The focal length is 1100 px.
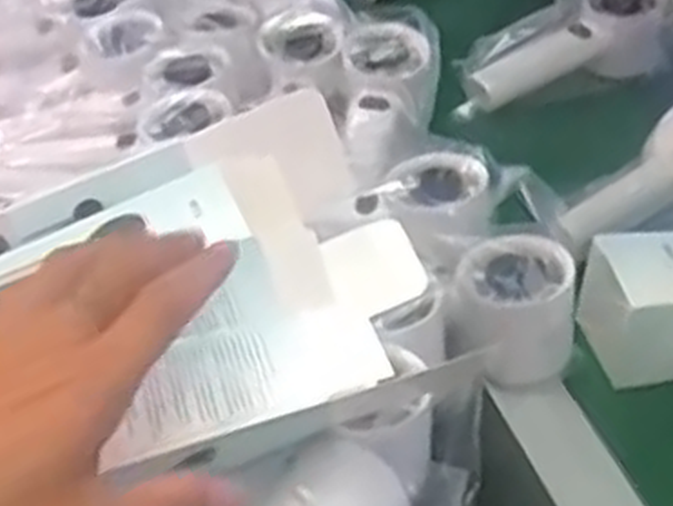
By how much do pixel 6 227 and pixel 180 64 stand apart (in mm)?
219

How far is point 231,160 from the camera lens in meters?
0.53

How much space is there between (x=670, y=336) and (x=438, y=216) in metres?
0.14

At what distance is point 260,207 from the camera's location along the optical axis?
54.1 centimetres

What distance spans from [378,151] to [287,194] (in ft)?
0.42

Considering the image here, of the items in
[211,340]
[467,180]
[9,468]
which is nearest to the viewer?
[9,468]

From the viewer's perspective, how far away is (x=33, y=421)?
32.3cm

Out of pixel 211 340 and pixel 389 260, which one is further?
pixel 389 260

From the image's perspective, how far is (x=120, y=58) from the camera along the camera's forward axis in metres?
0.72

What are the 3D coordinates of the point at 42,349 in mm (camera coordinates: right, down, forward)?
(-92, 30, 340)

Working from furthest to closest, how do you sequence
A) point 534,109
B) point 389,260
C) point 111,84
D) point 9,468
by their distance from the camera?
point 534,109 > point 111,84 > point 389,260 > point 9,468

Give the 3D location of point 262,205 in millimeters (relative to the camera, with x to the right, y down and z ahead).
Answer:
(-37, -23, 541)

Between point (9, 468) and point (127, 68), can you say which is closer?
point (9, 468)

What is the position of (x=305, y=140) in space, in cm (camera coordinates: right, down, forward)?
(-1.5, -5.4, 52.7)

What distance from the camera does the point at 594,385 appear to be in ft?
1.91

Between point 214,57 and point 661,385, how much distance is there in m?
0.34

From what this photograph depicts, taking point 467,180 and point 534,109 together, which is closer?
point 467,180

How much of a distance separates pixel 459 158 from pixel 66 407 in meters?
0.35

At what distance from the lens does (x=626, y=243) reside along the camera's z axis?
59.1cm

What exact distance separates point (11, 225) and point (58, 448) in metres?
0.23

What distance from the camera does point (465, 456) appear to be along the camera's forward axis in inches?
20.44

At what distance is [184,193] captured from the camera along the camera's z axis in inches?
21.27

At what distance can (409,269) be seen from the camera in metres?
0.56
